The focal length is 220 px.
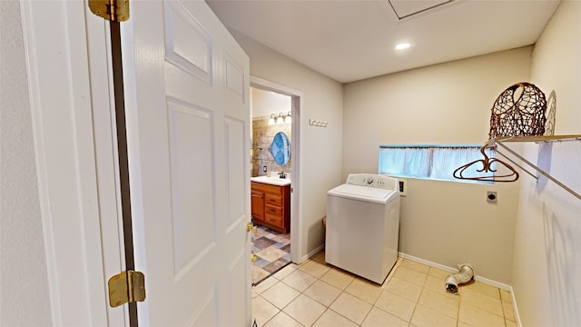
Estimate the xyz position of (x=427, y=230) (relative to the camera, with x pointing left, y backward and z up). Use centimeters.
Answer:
(-158, -253, -77)

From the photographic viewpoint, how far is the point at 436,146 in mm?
2457

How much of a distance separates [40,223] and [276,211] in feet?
10.1

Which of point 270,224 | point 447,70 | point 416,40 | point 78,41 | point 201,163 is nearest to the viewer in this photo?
point 78,41

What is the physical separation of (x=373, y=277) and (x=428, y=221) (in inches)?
36.9

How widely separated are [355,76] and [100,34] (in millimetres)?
2771

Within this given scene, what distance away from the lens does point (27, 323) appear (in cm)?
49

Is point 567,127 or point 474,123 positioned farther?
point 474,123

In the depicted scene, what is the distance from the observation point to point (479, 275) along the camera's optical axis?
2.27m

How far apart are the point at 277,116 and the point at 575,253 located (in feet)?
11.5

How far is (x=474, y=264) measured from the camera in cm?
229

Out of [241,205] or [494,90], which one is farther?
[494,90]

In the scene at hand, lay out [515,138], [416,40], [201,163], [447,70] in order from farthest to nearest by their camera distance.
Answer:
1. [447,70]
2. [416,40]
3. [515,138]
4. [201,163]

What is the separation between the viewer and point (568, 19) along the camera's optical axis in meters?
1.24

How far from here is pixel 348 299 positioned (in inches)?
80.4

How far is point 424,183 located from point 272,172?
8.04 feet

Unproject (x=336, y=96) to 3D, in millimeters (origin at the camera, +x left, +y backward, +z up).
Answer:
(-636, -3041, 925)

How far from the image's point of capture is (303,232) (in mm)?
2660

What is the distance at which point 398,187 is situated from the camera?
259cm

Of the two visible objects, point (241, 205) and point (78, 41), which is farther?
point (241, 205)

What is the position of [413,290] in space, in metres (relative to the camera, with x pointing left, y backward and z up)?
(-1.21, -2.16, -1.25)

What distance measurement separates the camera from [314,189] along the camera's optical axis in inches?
110

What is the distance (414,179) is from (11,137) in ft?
9.77
